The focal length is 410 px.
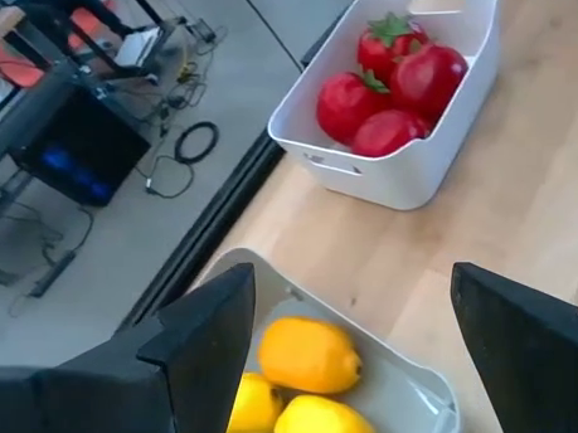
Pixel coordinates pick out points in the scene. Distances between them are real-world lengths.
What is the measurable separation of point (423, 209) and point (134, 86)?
3.148 meters

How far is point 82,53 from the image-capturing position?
2.947m

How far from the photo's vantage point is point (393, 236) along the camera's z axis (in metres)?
0.334

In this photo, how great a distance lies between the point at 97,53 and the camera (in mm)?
2939

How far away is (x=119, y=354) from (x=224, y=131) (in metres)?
2.256

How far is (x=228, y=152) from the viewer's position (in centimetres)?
211.3

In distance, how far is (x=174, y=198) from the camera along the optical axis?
2.139m

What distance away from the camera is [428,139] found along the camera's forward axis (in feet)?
0.940

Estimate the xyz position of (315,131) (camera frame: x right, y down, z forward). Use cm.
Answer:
(2.6, -8.0, 38.5)

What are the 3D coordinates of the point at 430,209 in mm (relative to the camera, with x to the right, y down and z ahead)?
(116, -6, 329)

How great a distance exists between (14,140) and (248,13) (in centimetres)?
169.9

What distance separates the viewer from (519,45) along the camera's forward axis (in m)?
0.372

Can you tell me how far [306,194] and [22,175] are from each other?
118.16 inches

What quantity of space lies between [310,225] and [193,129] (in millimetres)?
2169

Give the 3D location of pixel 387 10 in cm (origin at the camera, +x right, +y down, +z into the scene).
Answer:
(9.7, -20.3, 39.4)

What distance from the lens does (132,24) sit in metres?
3.362

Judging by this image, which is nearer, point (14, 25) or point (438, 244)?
point (438, 244)

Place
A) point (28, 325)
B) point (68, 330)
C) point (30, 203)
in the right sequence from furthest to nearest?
point (30, 203)
point (28, 325)
point (68, 330)

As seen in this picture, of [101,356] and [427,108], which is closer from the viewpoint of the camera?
[101,356]

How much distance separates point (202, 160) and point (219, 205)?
5.989 ft

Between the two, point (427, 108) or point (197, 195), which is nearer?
point (427, 108)

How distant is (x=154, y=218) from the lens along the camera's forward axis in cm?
213.4

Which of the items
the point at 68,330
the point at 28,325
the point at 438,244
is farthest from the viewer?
the point at 28,325
